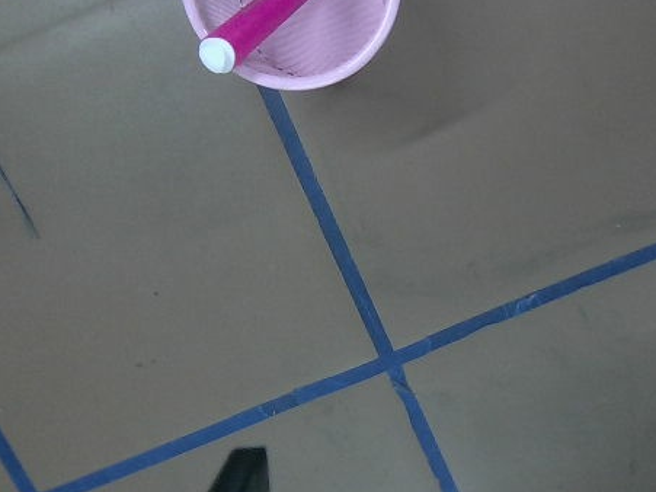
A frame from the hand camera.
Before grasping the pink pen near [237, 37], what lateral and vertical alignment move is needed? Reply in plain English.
8.6 centimetres to the left and 11.6 centimetres up to line up with the pink pen near [237, 37].

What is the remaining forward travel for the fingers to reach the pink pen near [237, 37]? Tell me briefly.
12.5 centimetres or so.

